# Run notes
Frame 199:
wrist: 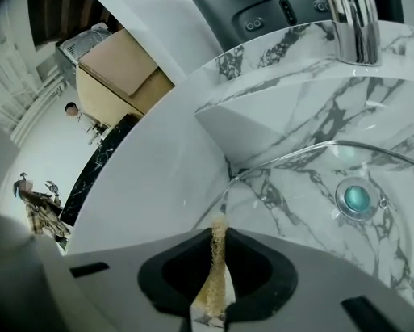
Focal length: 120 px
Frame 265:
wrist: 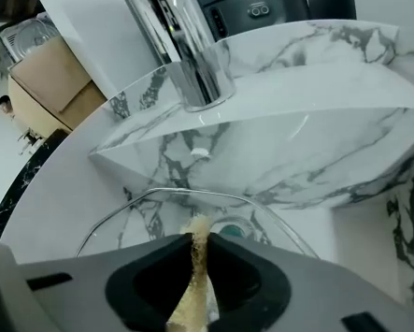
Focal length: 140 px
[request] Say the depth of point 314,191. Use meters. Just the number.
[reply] 0.114
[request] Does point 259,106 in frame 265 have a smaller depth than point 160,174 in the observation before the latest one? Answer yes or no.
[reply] yes
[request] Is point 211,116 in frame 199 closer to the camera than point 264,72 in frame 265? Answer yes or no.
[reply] no
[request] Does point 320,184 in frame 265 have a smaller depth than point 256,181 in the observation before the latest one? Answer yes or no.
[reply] yes
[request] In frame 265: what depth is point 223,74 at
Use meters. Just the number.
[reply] 0.095
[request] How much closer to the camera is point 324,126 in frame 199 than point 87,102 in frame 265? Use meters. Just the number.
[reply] 0.343
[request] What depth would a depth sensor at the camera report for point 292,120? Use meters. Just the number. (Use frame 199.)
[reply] 0.101
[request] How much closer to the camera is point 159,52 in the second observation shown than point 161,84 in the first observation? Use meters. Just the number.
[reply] 0.391
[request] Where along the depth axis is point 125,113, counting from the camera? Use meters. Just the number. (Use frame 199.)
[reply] 0.471
